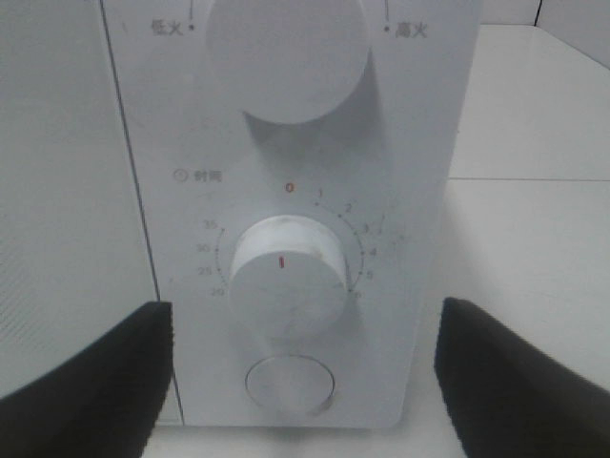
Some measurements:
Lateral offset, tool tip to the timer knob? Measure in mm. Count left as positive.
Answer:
6
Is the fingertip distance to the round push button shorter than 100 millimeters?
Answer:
yes
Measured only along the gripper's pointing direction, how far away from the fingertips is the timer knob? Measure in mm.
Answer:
29
